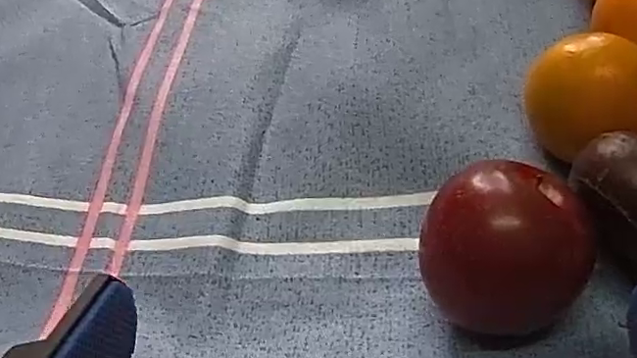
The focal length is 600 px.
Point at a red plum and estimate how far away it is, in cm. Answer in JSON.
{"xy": [507, 247], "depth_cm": 11.4}
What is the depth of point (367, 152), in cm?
17.6
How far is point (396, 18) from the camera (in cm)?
21.4
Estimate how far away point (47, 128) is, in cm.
19.8
